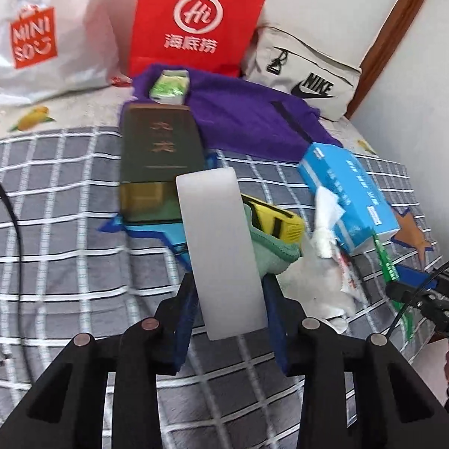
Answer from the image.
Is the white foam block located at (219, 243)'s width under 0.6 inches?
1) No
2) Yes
1)
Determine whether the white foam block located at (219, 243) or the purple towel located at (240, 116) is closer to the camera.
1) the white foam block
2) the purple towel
1)
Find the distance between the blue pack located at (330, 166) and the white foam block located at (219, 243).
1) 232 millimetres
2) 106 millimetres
1)
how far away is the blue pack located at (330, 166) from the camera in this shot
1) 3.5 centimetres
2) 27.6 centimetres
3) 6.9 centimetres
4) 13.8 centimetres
2)
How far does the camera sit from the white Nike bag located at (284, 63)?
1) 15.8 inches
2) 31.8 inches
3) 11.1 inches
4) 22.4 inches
1)
